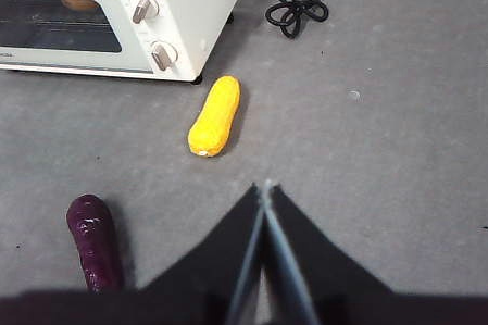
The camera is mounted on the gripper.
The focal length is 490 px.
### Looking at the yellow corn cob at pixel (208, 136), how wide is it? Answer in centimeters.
4.0 cm

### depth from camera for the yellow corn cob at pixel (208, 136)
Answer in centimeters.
58.6 cm

